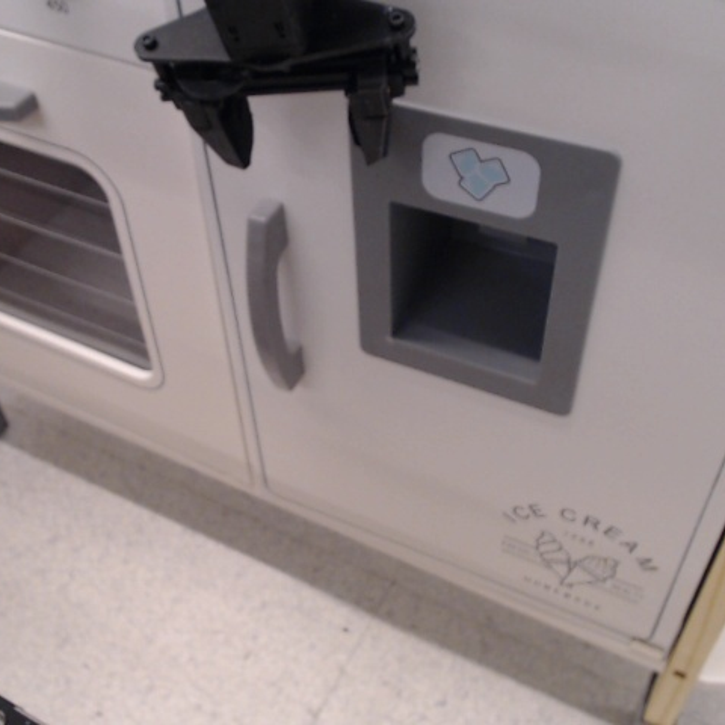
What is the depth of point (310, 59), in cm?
32.4
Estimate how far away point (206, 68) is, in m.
0.354
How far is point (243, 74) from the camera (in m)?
0.350
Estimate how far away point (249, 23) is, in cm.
30.9
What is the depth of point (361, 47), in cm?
32.1
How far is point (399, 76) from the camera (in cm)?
33.7
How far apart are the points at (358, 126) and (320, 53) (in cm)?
3.6
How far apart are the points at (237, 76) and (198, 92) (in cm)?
1.6
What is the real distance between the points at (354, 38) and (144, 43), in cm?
8.0
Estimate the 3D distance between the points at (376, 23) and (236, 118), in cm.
8.0
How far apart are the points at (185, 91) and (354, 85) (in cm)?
6.5
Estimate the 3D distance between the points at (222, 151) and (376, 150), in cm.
6.4
